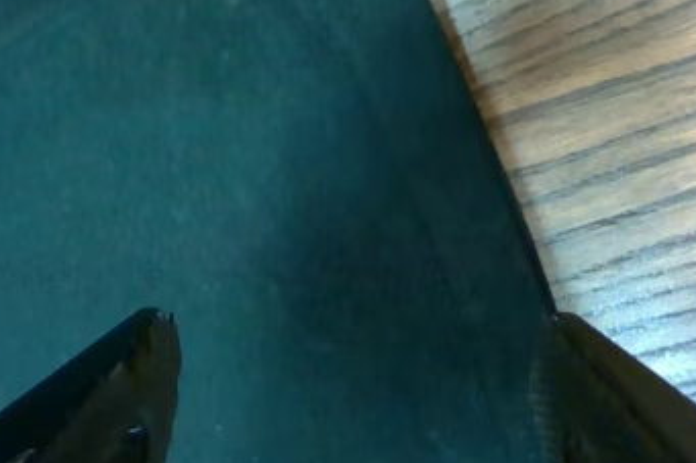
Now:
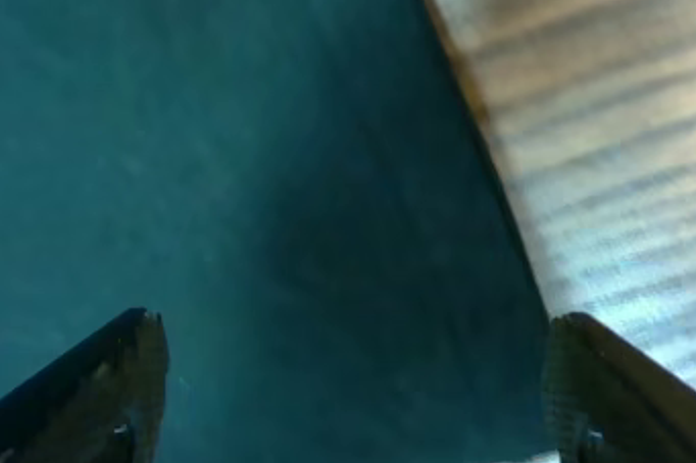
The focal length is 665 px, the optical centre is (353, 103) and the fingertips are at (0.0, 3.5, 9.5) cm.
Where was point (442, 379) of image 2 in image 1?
[471, 431]
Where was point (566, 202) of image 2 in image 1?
[595, 261]
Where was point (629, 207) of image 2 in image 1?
[657, 267]
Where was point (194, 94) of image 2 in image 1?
[242, 150]
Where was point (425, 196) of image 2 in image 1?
[459, 252]
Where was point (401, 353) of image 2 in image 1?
[431, 405]
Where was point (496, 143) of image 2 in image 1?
[529, 203]
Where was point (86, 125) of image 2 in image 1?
[136, 175]
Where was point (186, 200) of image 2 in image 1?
[227, 249]
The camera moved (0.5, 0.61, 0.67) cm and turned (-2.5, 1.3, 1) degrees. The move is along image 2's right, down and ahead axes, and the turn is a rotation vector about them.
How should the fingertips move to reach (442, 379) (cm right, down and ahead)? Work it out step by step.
Match in image 1: (471, 431)
Lens distortion: small
Corrected for the turn = (471, 431) rotated by (2.5, -1.3, -1) degrees = (459, 393)
Disparity in x = 459 - 442 = 17 px
Pixels from centre = 459 - 353 = 106 px
Depth = (focal length × move right - pixels from centre × move ahead) / disparity = (665 × 0.5 - 106 × 0.67) / 17 = (332.5 - 71.02) / 17 = 261.48 / 17 = 15.4 cm
Right of the camera = (x - centre x) × depth / focal length = (442 - 353) × 15.4 / 665 = 2.1 cm
Down from the camera = (y - centre y) × depth / focal length = (379 - 103) × 15.4 / 665 = 6.4 cm
From the fingertips = (right, down, depth) - fingertips = (2.1, 6.4, 15.4) - (0.0, 3.5, 9.5) = (2.1, 2.9, 5.9) cm
Between the fingers? no
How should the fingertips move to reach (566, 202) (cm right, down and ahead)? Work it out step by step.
Match in image 1: (595, 261)
Lens distortion: small
Corrected for the turn = (595, 261) rotated by (2.5, -1.3, -1) degrees = (578, 225)
Disparity in y = 225 - 202 = 23 px
Pixels from centre = 225 - 103 = 122 px
Depth = (focal length × move down - pixels from centre × move ahead) / disparity = (665 × 0.61 - 122 × 0.67) / 23 = (405.65 - 81.74) / 23 = 323.91 / 23 = 14.1 cm
Right of the camera = (x - centre x) × depth / focal length = (566 - 353) × 14.1 / 665 = 4.5 cm
Down from the camera = (y - centre y) × depth / focal length = (202 - 103) × 14.1 / 665 = 2.1 cm
From the fingertips = (right, down, depth) - fingertips = (4.5, 2.1, 14.1) - (0.0, 3.5, 9.5) = (4.5, -1.4, 4.6) cm
Between the fingers? no
